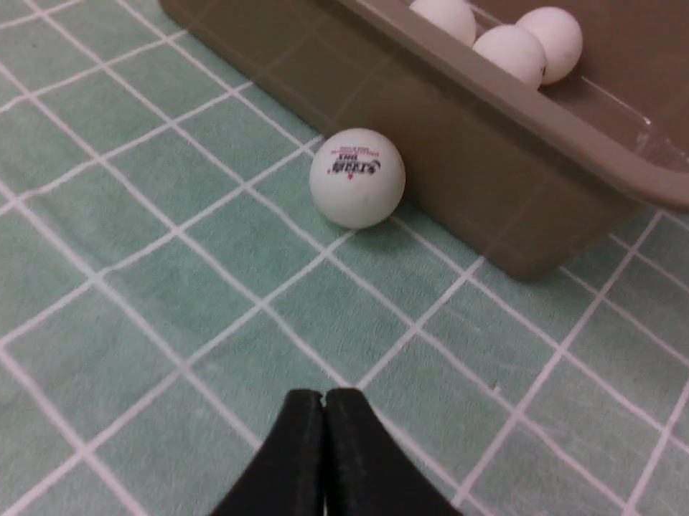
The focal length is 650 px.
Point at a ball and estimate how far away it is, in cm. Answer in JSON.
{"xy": [358, 167], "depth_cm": 25.8}
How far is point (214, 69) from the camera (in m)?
0.343
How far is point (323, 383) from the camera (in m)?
0.237
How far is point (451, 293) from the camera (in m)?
0.278
